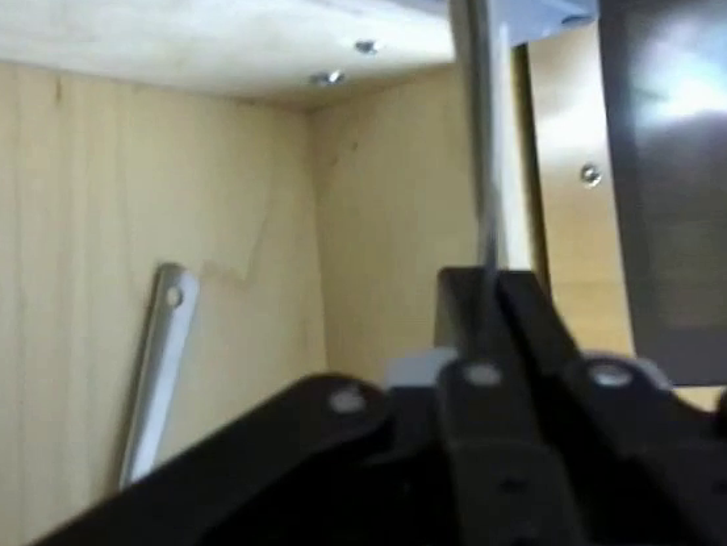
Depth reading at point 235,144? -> 0.351 metres
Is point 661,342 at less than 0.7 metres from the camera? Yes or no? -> No
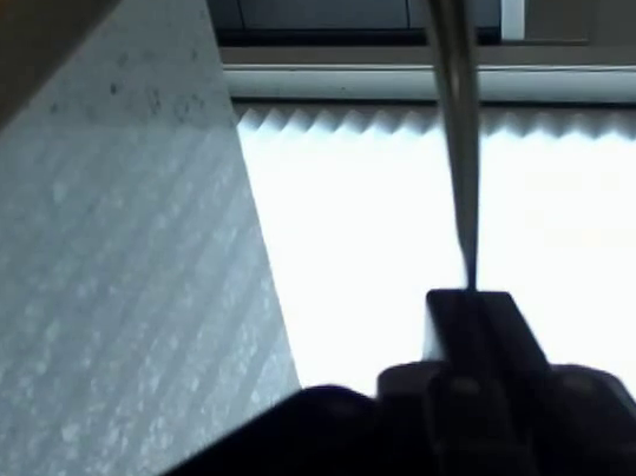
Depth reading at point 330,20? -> 1.351 metres
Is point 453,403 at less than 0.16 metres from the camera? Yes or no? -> Yes
